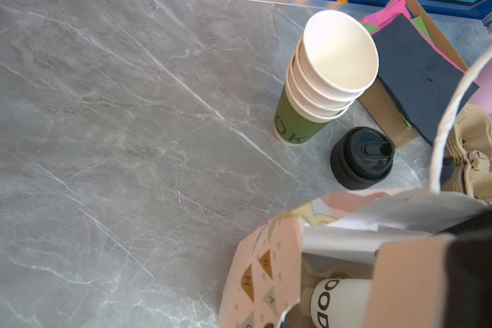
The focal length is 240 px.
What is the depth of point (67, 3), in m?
0.34
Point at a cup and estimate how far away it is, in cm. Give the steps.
Position in the image: (337, 52)
Endpoints: (304, 30), (373, 82)
Size in pixels = √((373 − 304)² + (82 − 30)²) = 86 px
Physical size ≈ 8.6 cm
Depth = focal length × physical size / size in pixels = 240 × 8.6 / 86 = 24.0 cm
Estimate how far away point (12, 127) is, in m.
0.29
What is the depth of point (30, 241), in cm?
27.5
